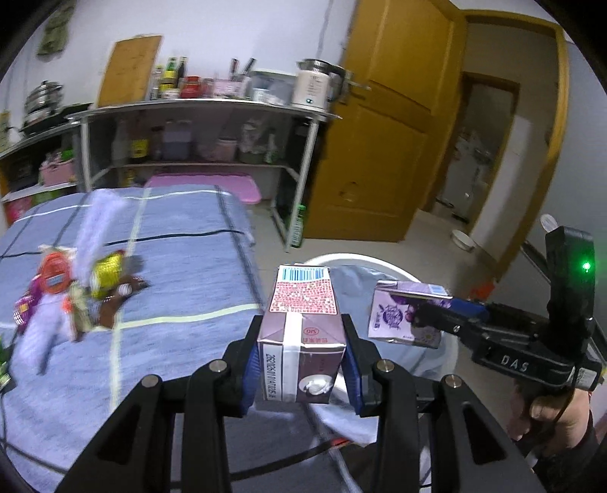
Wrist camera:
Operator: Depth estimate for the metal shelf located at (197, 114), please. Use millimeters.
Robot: 988 mm
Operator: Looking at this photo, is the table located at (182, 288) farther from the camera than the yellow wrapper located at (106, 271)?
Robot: yes
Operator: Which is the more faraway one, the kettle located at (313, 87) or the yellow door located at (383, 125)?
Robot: the yellow door
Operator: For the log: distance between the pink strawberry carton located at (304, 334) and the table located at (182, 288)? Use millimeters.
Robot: 193 mm
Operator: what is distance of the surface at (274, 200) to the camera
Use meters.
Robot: 1.477 m
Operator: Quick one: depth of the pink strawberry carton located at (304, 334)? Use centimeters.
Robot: 9.7 cm
